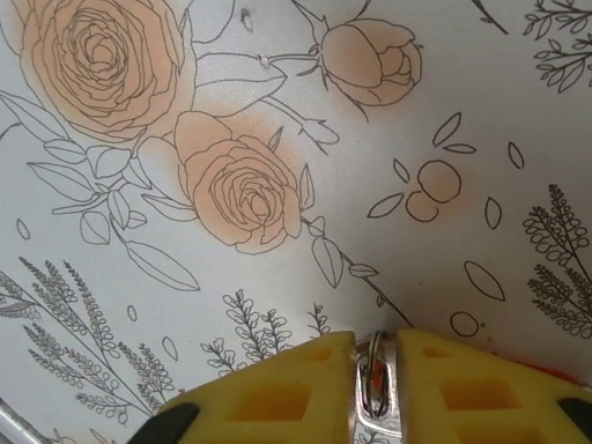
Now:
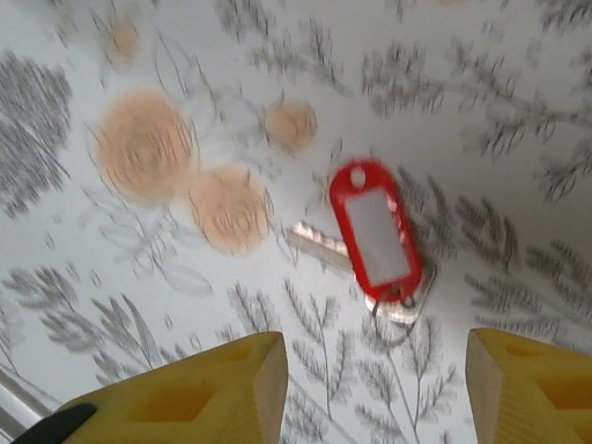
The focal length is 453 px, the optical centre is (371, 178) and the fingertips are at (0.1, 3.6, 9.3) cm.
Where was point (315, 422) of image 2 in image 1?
out of view
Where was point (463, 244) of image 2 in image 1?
out of view
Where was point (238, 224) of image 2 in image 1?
[251, 205]
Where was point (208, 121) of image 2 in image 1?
[217, 19]
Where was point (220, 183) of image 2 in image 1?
[228, 133]
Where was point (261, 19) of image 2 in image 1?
out of view
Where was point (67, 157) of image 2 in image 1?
out of view
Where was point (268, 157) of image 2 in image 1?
[319, 110]
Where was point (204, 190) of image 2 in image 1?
[199, 137]
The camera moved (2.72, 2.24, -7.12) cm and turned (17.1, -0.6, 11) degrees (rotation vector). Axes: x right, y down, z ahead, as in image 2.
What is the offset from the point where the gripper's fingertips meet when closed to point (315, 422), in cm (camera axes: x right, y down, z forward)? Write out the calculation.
Same point in image 1: out of view, so can't triangulate
Depth ≈ 16.0 cm
Right of the camera = (x - centre x) · depth / focal length = (315 - 371) · 16.0 / 453 = -2.0 cm
Down from the camera = (y - centre y) · depth / focal length = (422 - 178) · 16.0 / 453 = 8.6 cm
From the fingertips = (right, down, depth) - fingertips = (-2.0, 8.6, 16.0) - (0.1, 3.6, 9.3) = (-2.1, 5.0, 6.7) cm
Between the fingers? no
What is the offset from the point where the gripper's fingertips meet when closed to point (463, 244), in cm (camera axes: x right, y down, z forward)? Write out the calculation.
Same point in image 1: out of view, so can't triangulate
Depth ≈ 14.8 cm
Right of the camera = (x - centre x) · depth / focal length = (463 - 371) · 14.8 / 453 = 3.0 cm
Down from the camera = (y - centre y) · depth / focal length = (244 - 178) · 14.8 / 453 = 2.2 cm
From the fingertips = (right, down, depth) - fingertips = (3.0, 2.2, 14.8) - (0.1, 3.6, 9.3) = (2.9, -1.4, 5.5) cm
Between the fingers? no
